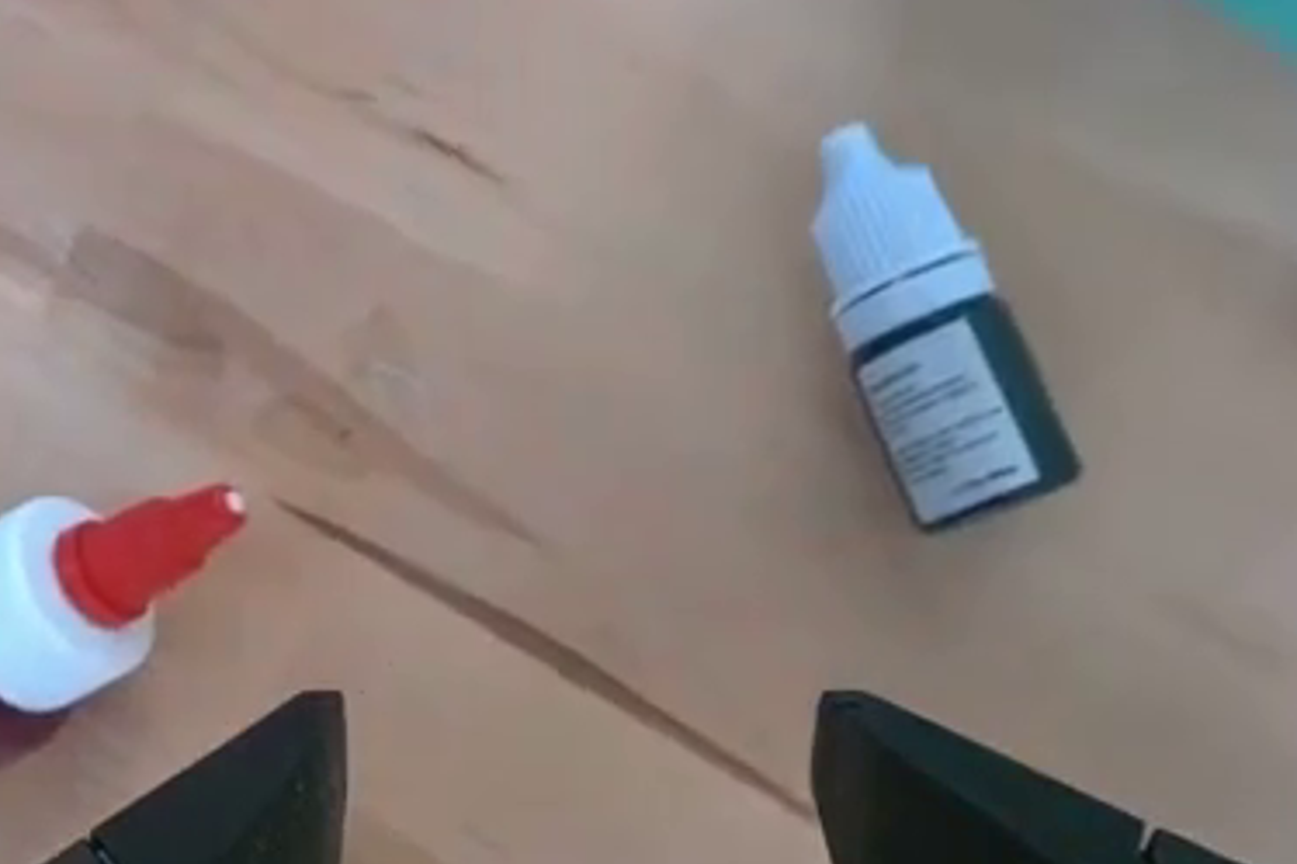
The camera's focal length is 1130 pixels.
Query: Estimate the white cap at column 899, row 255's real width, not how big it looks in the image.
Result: Something like 0.6 inches.
